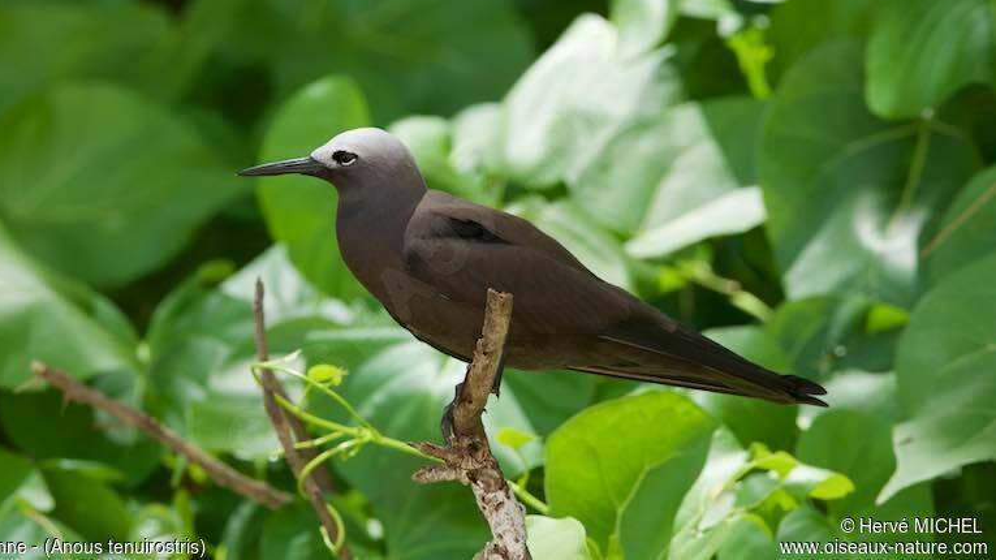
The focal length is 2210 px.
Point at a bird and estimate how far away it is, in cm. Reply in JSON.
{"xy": [514, 258], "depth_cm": 98.3}
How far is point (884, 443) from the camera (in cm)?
124.5
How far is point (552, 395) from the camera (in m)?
1.339
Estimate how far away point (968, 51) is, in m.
1.429
